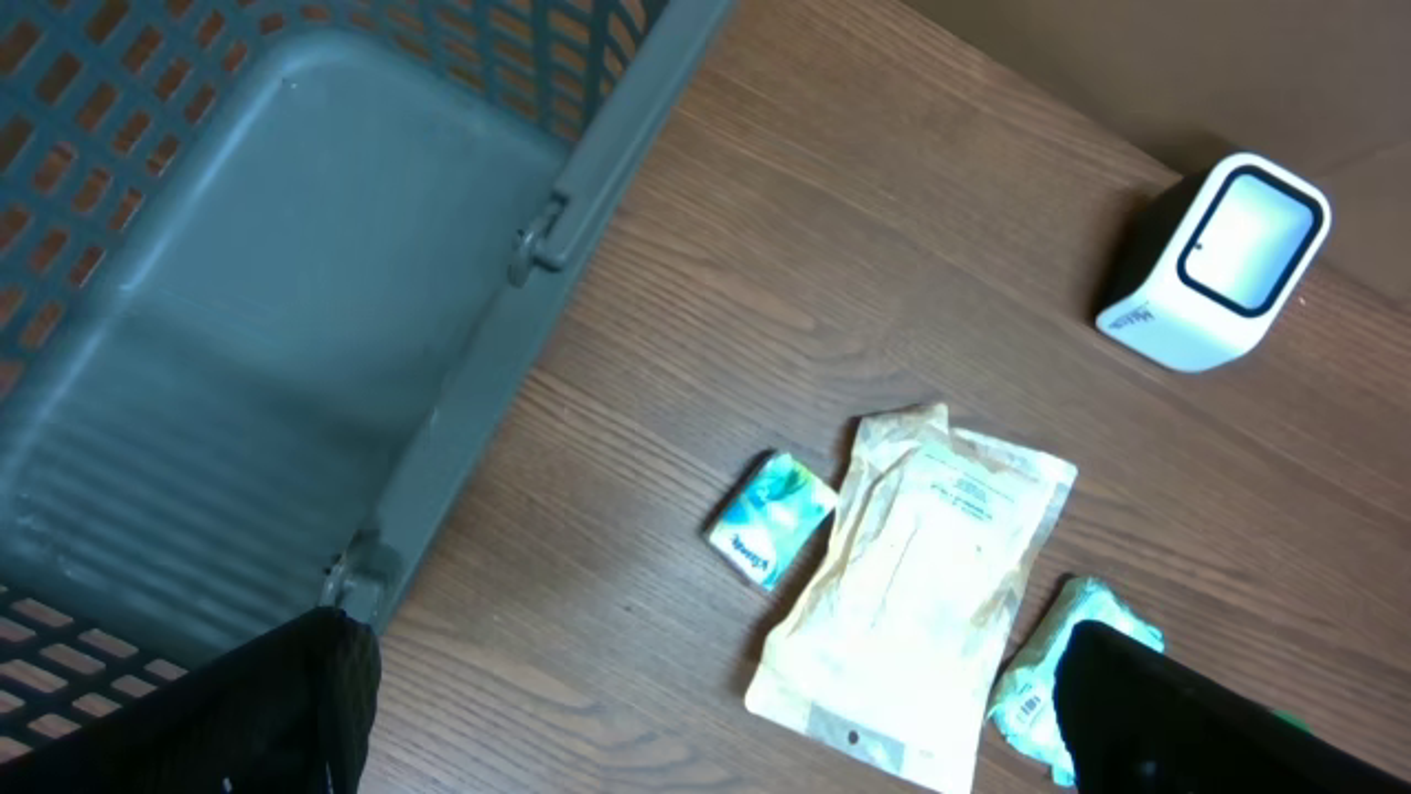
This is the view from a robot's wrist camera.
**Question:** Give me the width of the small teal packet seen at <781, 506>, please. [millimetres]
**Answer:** roughly 51 mm

